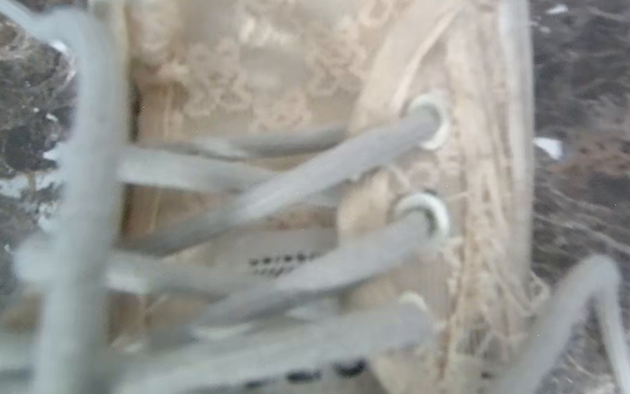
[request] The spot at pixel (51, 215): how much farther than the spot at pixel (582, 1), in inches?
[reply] Along the optical axis, the spot at pixel (51, 215) lies beyond the spot at pixel (582, 1) by 1.8in.
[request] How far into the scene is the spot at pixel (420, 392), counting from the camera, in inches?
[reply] The range from the camera to the spot at pixel (420, 392) is 2.4in.
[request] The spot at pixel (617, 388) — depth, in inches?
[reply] From the viewpoint of this photo, the spot at pixel (617, 388) is 4.3in away.
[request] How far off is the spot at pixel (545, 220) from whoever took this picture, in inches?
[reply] In this image, the depth of the spot at pixel (545, 220) is roughly 4.3in.
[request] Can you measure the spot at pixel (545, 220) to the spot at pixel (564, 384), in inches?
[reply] The distance from the spot at pixel (545, 220) to the spot at pixel (564, 384) is 1.8in.
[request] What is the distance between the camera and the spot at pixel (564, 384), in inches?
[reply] The spot at pixel (564, 384) sits 4.5in from the camera.
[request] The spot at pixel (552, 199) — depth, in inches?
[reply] From the lens, the spot at pixel (552, 199) is about 4.3in away.
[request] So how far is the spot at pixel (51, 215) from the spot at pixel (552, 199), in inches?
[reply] Between the spot at pixel (51, 215) and the spot at pixel (552, 199), the distance is 6.3in.
